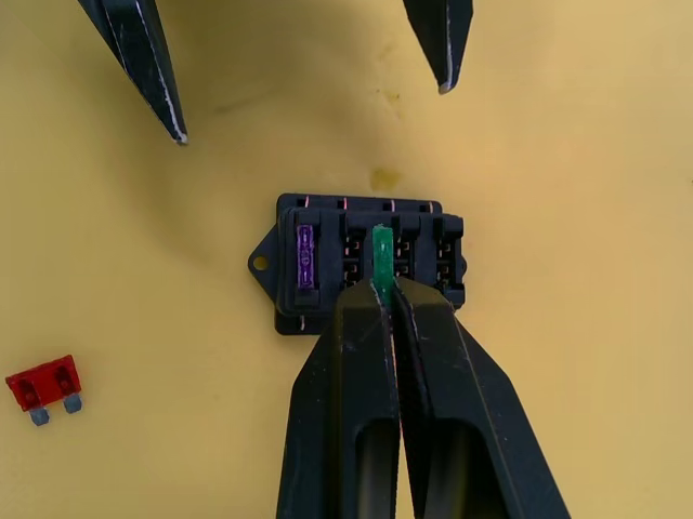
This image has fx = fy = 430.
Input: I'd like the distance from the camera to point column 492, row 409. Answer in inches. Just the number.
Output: 2.4
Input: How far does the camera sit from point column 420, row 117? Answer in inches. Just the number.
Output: 6.8
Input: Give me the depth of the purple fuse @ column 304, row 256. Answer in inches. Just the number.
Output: 5.5
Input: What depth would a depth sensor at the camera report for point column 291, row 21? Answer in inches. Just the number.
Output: 6.4
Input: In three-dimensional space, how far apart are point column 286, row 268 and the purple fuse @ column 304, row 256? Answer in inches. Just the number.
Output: 0.3
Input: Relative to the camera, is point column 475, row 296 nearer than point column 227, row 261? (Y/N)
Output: N.
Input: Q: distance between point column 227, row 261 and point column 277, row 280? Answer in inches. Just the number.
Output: 0.7
